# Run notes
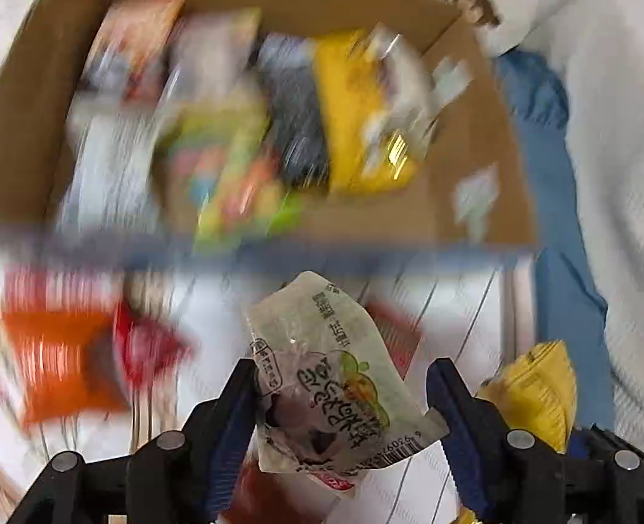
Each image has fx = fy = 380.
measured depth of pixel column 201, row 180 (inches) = 9.1
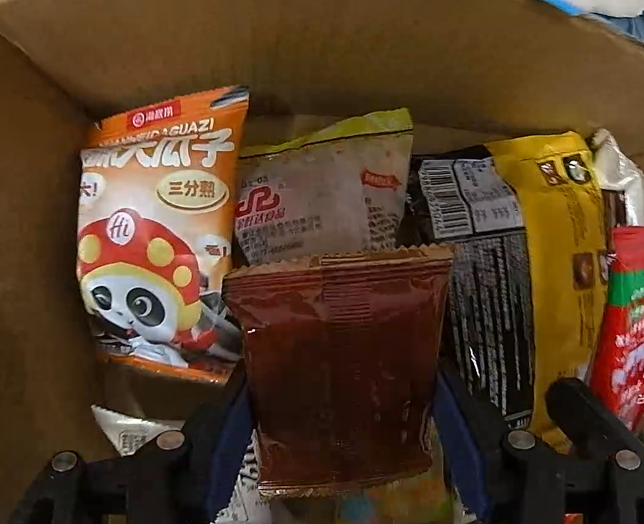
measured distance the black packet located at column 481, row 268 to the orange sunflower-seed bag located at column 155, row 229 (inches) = 5.2
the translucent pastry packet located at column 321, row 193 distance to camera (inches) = 5.3
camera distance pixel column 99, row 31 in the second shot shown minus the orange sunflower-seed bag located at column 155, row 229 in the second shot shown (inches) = -1.8
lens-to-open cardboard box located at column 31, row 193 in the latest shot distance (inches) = 4.2
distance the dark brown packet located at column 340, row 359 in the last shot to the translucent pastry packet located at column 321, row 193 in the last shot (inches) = 2.4
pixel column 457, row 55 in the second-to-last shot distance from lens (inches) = 11.8
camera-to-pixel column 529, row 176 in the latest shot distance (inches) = 6.3
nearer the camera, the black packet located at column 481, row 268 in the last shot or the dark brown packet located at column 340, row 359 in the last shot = dark brown packet
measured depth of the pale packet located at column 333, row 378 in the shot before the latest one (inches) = 3.8
